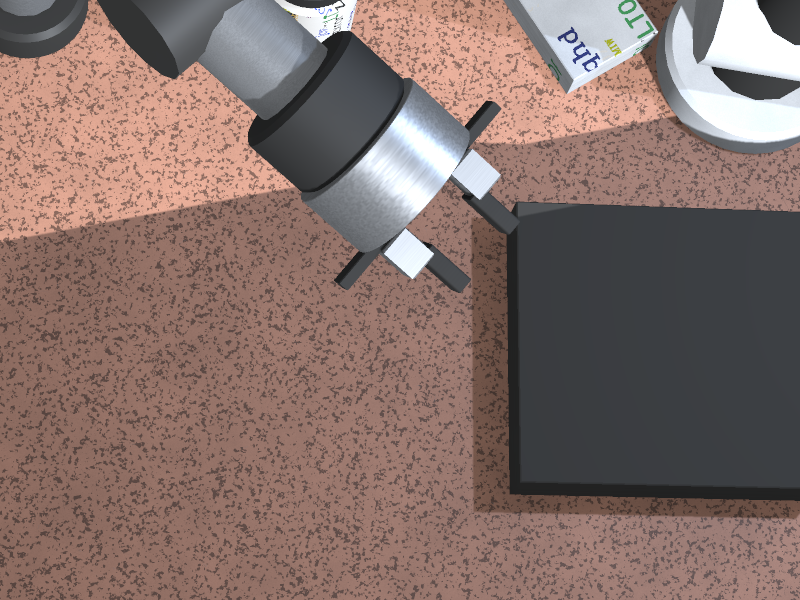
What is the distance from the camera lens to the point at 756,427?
1.37 meters

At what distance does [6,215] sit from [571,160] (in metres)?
0.37

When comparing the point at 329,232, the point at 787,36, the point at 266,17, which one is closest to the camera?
the point at 266,17

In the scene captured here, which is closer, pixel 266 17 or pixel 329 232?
pixel 266 17

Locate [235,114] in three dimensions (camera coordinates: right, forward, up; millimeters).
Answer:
(-108, 1433, 122)

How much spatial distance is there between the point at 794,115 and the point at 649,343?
191mm

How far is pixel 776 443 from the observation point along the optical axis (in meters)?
1.37

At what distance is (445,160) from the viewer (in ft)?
3.40

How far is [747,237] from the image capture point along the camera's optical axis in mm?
1403

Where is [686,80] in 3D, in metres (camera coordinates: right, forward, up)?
(0.189, 1.436, 0.144)

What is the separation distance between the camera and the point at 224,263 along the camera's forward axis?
140.5 centimetres

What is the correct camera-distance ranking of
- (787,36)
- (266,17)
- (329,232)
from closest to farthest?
(266,17) → (787,36) → (329,232)

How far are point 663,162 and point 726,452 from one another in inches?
8.31

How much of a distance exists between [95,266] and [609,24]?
14.76 inches

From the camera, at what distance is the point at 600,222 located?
1394 millimetres

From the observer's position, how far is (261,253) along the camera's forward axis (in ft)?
4.62

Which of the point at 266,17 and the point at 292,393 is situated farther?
the point at 292,393

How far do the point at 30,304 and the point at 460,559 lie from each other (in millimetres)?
316

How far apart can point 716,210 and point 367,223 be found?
1.395ft

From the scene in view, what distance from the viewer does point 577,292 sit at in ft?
4.53

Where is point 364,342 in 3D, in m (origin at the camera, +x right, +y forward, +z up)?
(-0.023, 1.401, -0.027)

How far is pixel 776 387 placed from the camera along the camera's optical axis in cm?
137.8

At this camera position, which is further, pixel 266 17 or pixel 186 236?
pixel 186 236
